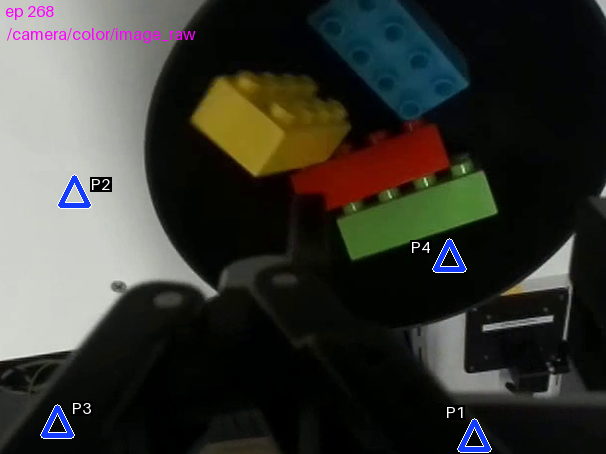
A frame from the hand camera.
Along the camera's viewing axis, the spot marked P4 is 31.4 centimetres out.
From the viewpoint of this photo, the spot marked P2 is 33.0 centimetres away.
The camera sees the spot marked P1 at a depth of 7.8 centimetres.
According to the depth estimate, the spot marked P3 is 9.0 centimetres from the camera.
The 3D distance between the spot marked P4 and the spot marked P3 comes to 24.3 centimetres.
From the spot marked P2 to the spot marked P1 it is 28.3 centimetres.
